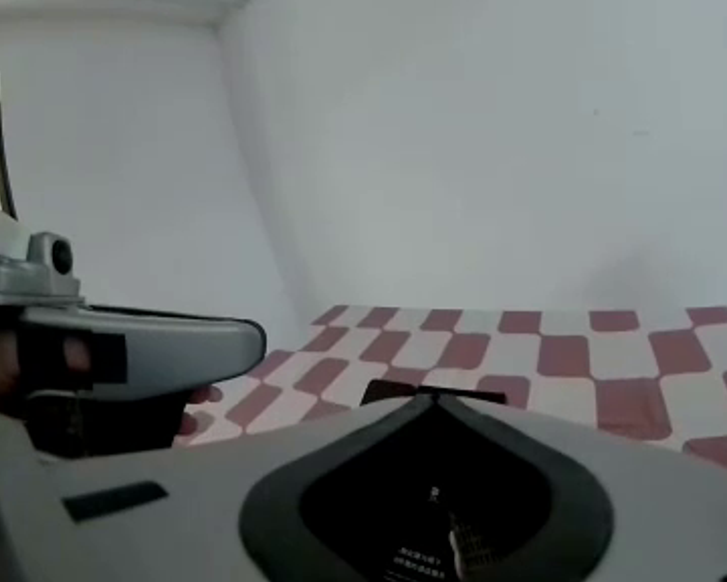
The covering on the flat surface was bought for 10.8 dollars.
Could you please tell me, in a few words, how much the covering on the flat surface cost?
10.8 dollars
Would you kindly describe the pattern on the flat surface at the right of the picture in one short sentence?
It has a checkered pattern of reddish-pink and white rounded blocks.
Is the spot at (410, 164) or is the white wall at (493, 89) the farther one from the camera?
spot at (410, 164)
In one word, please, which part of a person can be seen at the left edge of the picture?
Fingers
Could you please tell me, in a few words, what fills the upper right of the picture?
A plain white wall
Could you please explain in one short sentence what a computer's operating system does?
It manages the computer's hardware and lets other programs run.
